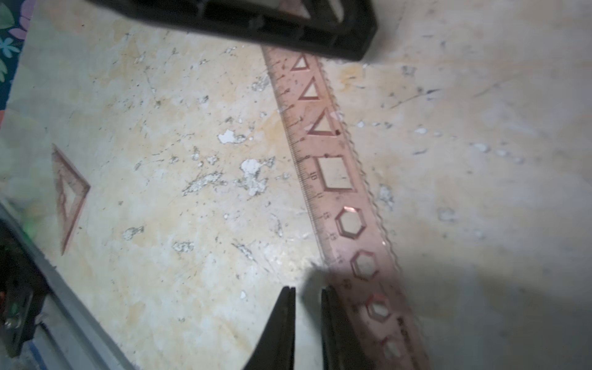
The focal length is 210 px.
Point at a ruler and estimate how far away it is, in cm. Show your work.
Position in the image: (336, 179)
Edge pixels: (311, 219), (371, 199)
Apparent size = √((371 - 311)² + (219 - 199)²) = 63 px
Physical size ≈ 3.1 cm
Distance from the camera = focal length · physical size / apparent size = 210 · 3.1 / 63 = 10.3 cm
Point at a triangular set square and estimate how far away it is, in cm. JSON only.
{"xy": [69, 191], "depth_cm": 21.6}
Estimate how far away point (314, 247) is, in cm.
10.5
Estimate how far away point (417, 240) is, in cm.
8.7
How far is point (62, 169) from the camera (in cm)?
22.9
